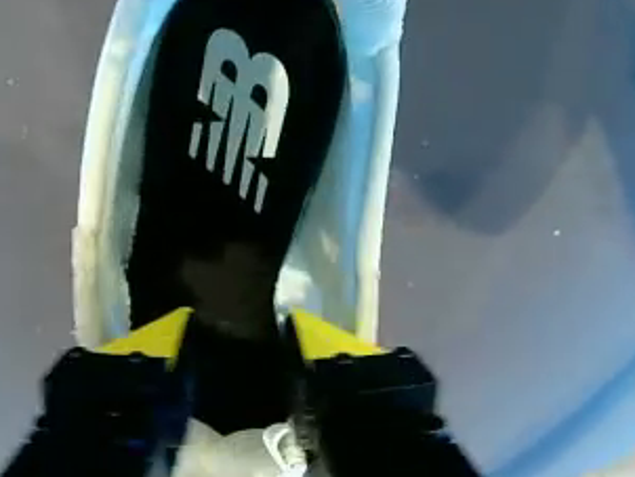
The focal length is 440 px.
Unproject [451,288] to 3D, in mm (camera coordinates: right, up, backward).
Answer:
(76, -31, -245)

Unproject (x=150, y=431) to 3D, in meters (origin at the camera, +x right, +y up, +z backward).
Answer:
(-0.027, -0.036, -0.070)

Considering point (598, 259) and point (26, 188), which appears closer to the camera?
point (26, 188)

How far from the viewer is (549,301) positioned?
276mm

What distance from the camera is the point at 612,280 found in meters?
0.289

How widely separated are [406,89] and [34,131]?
0.539ft

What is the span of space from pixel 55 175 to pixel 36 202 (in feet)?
0.060

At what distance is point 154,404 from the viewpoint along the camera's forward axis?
76 millimetres

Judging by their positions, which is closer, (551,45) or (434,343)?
(551,45)

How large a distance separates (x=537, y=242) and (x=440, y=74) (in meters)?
0.125

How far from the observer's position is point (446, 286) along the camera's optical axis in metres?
0.243

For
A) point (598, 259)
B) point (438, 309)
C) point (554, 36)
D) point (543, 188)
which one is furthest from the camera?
point (598, 259)

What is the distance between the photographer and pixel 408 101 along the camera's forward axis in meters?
0.187

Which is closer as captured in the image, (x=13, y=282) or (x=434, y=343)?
(x=13, y=282)

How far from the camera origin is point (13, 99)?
0.149 m

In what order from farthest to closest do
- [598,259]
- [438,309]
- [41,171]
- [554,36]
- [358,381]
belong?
[598,259]
[438,309]
[554,36]
[41,171]
[358,381]

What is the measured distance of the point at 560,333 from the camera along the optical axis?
29.8cm

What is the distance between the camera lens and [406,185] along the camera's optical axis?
206mm

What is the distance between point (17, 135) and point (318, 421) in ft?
0.555

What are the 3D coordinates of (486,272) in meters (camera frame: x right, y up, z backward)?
(0.098, -0.023, -0.245)

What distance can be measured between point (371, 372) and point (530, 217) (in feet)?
0.607

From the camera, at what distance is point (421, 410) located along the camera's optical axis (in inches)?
3.25

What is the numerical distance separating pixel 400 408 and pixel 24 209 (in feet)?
0.595
